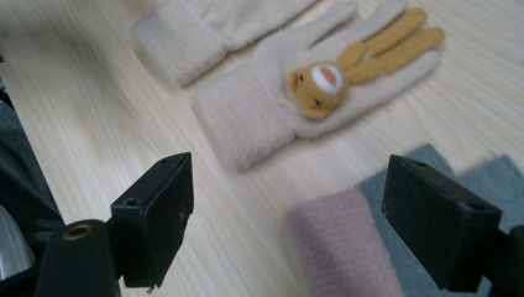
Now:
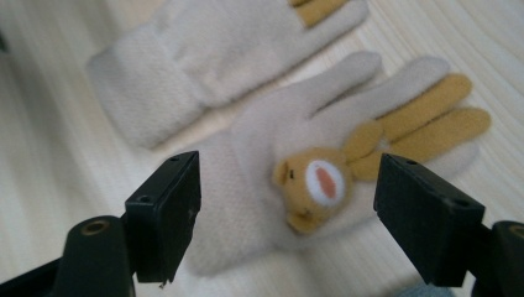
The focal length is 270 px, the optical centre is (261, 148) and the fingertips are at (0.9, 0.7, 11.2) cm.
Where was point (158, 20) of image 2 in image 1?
out of view
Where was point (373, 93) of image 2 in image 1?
[354, 27]
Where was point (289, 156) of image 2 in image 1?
[297, 69]
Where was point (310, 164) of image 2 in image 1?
[314, 67]
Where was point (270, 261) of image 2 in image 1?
[291, 156]
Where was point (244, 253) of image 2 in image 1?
[271, 140]
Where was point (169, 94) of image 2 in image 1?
[199, 42]
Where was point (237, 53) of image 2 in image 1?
[248, 10]
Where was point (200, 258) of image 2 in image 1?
[237, 147]
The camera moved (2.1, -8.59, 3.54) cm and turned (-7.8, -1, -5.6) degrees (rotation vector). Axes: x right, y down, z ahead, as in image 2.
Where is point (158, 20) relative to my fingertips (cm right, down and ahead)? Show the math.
Same point in image 1: out of view, so can't triangulate
Depth by eye ≈ 17.6 cm
Right of the camera = (x − centre x) × depth / focal length = (158 − 261) × 17.6 / 270 = -6.7 cm
Down from the camera = (y − centre y) × depth / focal length = (20 − 148) × 17.6 / 270 = -8.3 cm
Offset = (right, down, depth) − fingertips = (-6.7, -8.3, 17.6) − (0.9, 0.7, 11.2) = (-7.6, -9.0, 6.4) cm
Between the fingers? no
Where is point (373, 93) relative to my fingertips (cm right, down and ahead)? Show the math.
Same point in image 1: (354, 27)
Lens distortion: small
Without the rotation = (354, 27) rotated by (7.8, 1, 5.6) degrees = (381, -10)
Disparity in y = -10 − 93 = -103 px
Pixels from centre = -10 − 148 = -158 px
Depth = (focal length × move down − pixels from centre × move ahead) / disparity = (270 × (-8.59) − (-158) × 3.54) / (-103) = (-2319.3 − (-559.32)) / (-103) = -1759.98 / (-103) = 17.1 cm
Right of the camera = (x − centre x) × depth / focal length = (373 − 261) × 17.1 / 270 = 7.1 cm
Down from the camera = (y − centre y) × depth / focal length = (93 − 148) × 17.1 / 270 = -3.5 cm
Offset = (right, down, depth) − fingertips = (7.1, -3.5, 17.1) − (0.9, 0.7, 11.2) = (6.2, -4.2, 5.9) cm
Between the fingers? no
